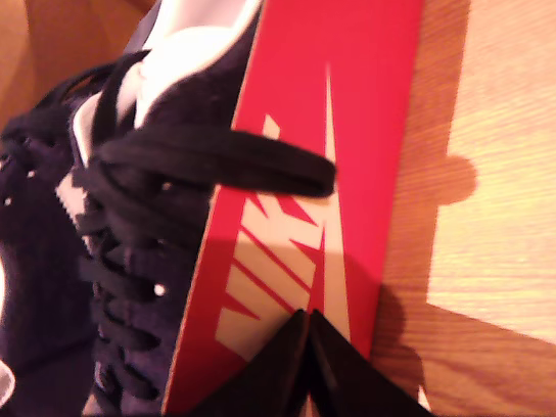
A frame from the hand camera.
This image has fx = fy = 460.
Seen from the camera, the point at <417, 265> lies at a depth of 168 millimeters.
Between the point at <476, 140> and the point at <273, 405>, the nearer to the camera turns out to be the point at <273, 405>.
The point at <36, 25> lies at roughly 260 millimeters from the camera.
The point at <216, 209> has a depth from the camera of 107 millimeters.
Comparing the point at <442, 302> with the point at <310, 188>, the nearer to the camera is the point at <310, 188>.
In the real scene, the point at <417, 265> and the point at <36, 25> are separated by 235 millimeters, point to point.
